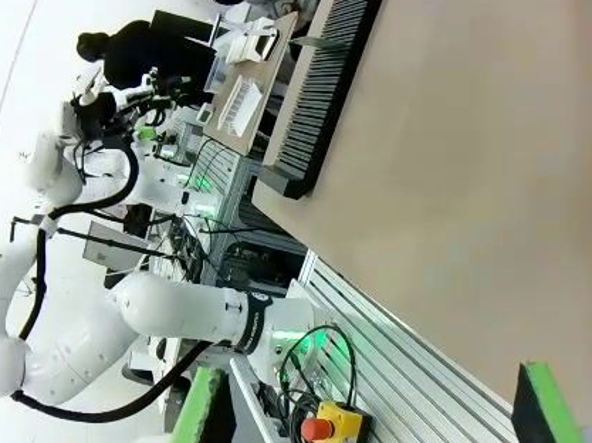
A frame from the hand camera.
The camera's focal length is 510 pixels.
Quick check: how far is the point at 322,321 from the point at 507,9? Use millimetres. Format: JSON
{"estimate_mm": 699}

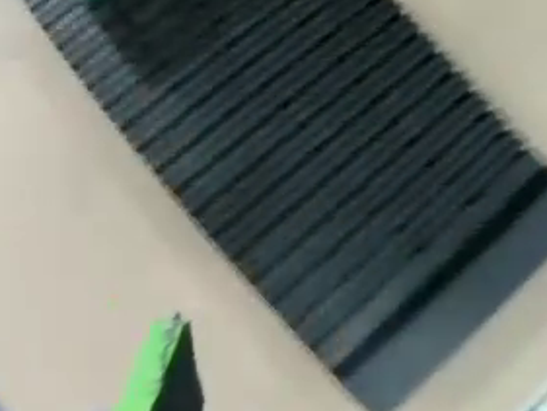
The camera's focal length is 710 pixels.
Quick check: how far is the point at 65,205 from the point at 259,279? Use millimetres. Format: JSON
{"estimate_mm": 121}

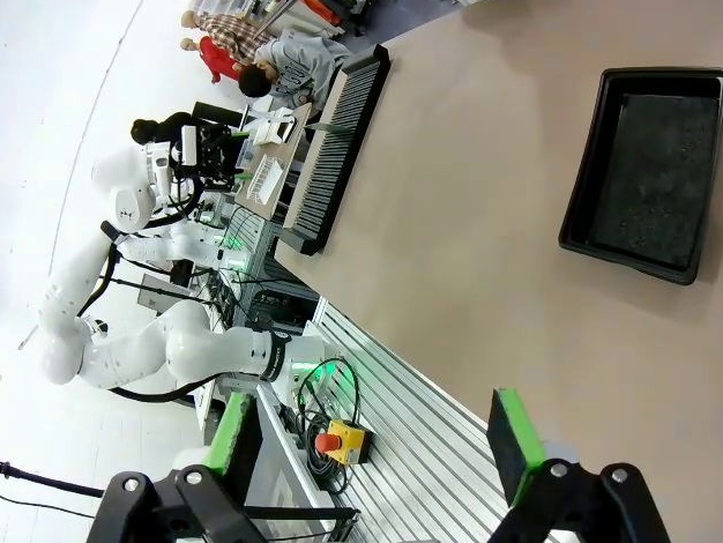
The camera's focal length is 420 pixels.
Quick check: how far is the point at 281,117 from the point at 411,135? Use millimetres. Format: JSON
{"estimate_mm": 1665}

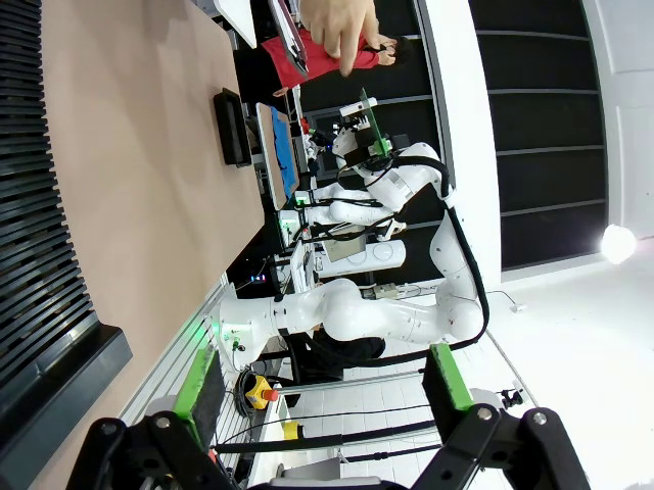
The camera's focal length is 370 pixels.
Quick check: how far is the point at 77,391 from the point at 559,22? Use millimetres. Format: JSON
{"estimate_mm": 6341}

